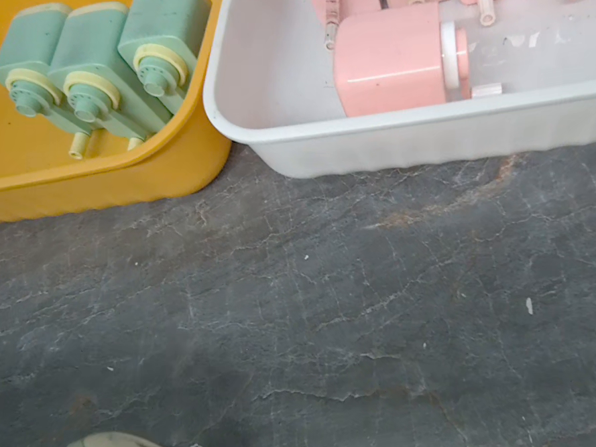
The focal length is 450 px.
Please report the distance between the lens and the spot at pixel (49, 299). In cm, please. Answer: I'd say 38.3 cm.
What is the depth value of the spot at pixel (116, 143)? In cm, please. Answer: That's 43.0 cm.
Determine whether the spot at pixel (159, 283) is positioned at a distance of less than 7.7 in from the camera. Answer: No.
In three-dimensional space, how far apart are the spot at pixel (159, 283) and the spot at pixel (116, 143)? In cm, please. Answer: approx 14.6 cm
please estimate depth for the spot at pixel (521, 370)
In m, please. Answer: I'd estimate 0.221 m.
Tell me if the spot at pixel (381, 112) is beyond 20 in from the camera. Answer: No.
